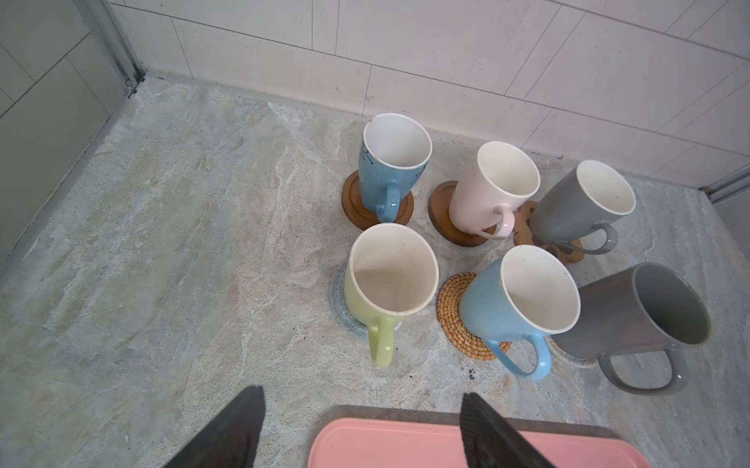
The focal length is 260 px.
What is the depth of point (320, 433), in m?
0.256
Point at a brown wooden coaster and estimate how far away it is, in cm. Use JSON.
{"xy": [467, 342], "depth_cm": 33.0}
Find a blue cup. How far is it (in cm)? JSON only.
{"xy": [397, 143], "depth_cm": 34.1}
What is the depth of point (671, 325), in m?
0.282
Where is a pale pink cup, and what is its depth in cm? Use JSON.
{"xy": [496, 168], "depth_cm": 34.7}
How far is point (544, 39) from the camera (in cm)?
39.2
